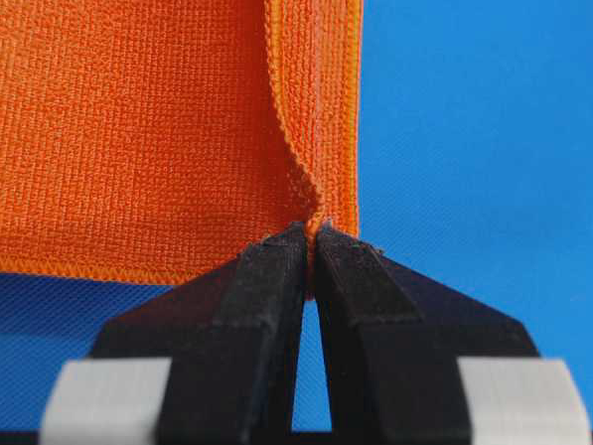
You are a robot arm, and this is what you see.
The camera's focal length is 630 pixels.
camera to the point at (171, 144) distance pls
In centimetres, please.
19.0 centimetres or so.
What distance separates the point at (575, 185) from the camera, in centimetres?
25.7 centimetres.
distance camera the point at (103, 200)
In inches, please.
Around 7.4 inches.
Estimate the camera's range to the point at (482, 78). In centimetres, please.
Estimated at 24.8 centimetres.
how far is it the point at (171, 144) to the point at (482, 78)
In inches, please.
About 5.1 inches.
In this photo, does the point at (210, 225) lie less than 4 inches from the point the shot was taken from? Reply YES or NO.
NO.
